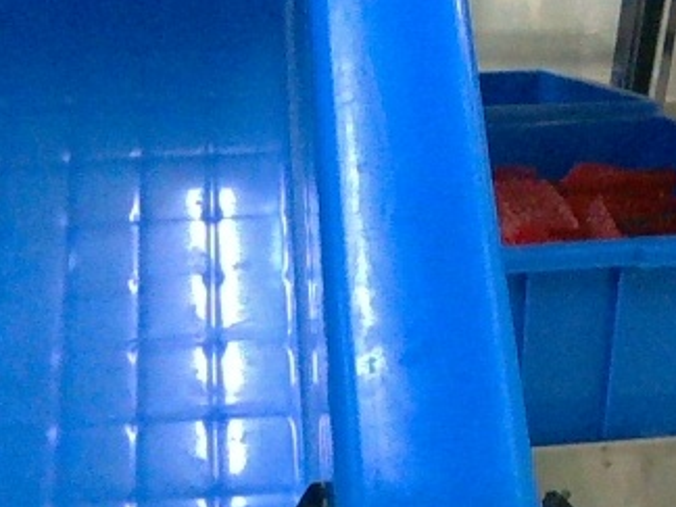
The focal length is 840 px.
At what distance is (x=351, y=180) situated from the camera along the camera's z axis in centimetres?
8.6

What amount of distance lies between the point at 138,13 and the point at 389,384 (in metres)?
0.230

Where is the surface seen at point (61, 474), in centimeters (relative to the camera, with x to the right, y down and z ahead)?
(-7.5, 6.0, 22.3)

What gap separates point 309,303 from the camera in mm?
243

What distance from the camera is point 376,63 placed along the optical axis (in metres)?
0.091

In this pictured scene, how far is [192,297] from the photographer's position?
0.797ft

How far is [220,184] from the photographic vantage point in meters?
0.260

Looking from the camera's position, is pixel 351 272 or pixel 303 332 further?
pixel 303 332

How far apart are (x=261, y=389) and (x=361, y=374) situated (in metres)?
0.161

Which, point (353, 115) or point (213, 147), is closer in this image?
point (353, 115)

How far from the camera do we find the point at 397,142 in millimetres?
88

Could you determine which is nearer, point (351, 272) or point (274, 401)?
point (351, 272)

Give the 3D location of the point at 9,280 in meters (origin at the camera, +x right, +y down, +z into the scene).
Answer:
(-0.095, 0.008, 0.244)

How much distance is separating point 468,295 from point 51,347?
0.183 meters

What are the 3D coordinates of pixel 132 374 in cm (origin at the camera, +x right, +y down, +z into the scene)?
(-5.8, 3.4, 23.4)

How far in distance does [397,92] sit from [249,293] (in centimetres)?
16.1

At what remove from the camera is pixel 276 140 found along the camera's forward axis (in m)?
0.269

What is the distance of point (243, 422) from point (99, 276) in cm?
6.1

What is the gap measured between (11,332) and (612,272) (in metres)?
0.438

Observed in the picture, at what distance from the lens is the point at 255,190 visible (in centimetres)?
26.0

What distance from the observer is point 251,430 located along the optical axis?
0.752 feet
